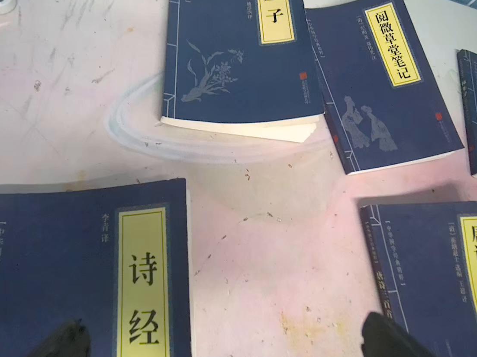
Q1. Determine the axial distance between the fingertips and the dark blue book at [52, 283]. [mm] Reply in plain English.
A1. 54 mm or so.

Q2. In the photo, does the dark blue book at [52, 283] appear to the left of the hand? (yes/no)
A2. yes

